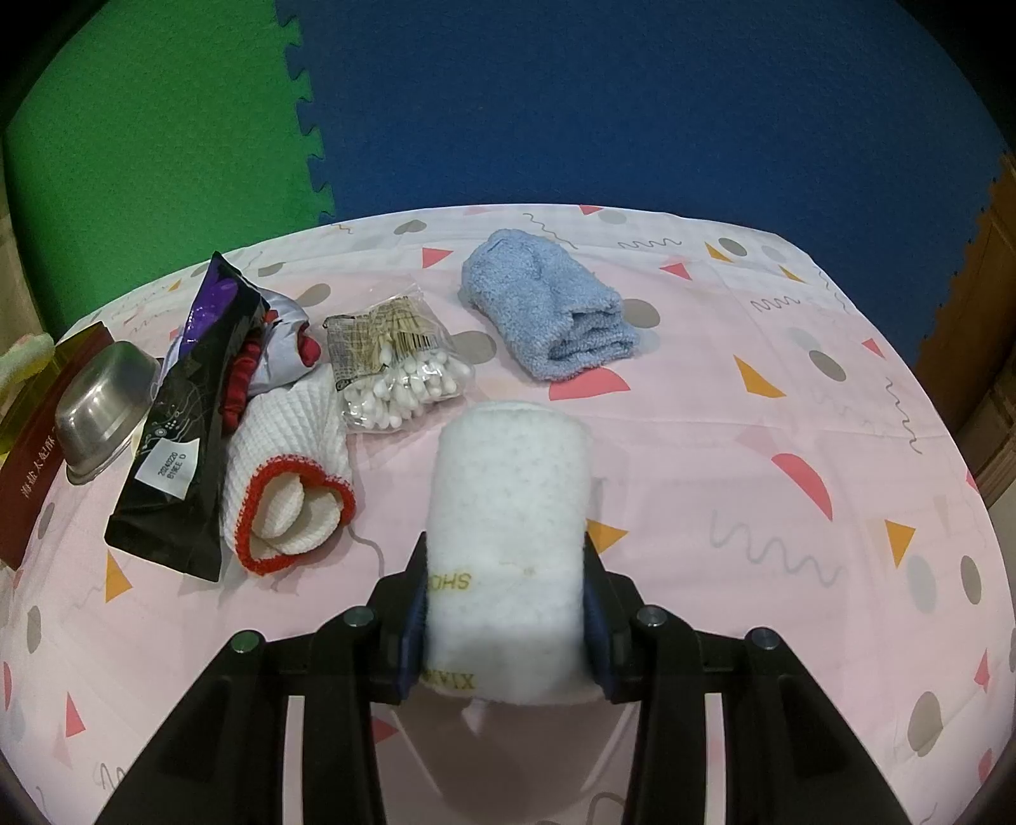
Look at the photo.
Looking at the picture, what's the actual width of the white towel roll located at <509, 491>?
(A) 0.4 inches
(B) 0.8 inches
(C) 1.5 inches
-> (C) 1.5 inches
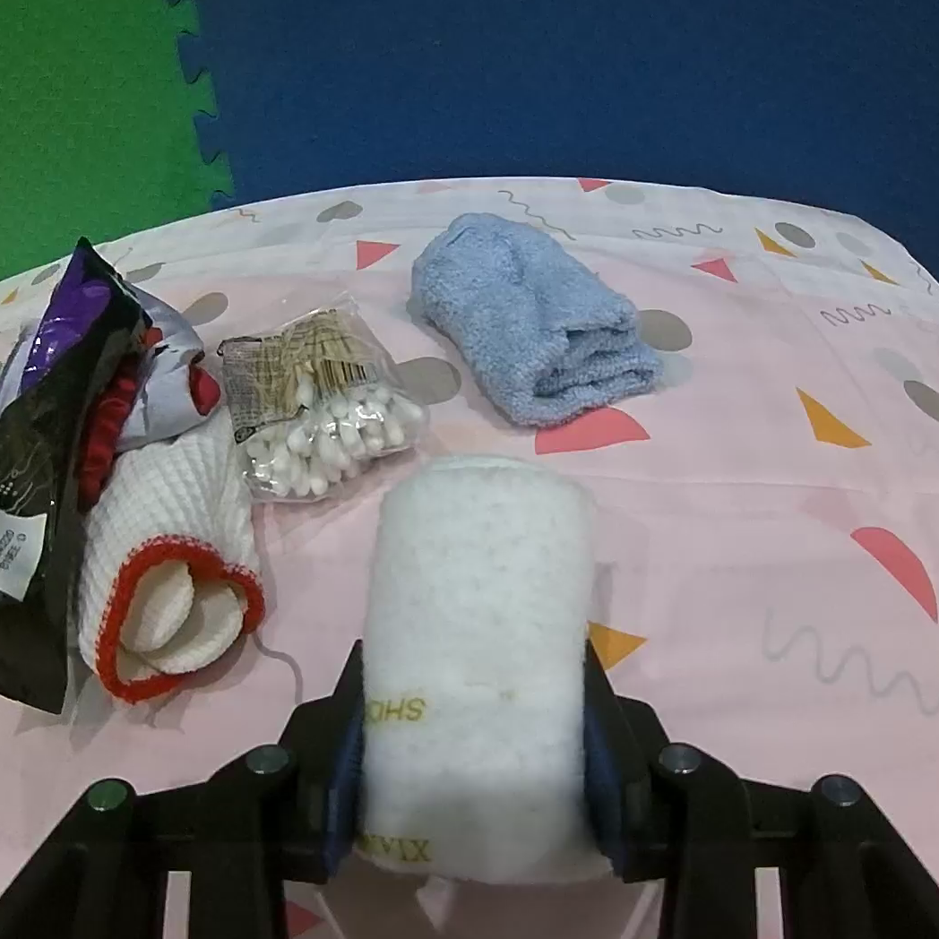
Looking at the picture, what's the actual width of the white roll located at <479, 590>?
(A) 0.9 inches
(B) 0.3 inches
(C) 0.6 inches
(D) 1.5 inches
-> (D) 1.5 inches
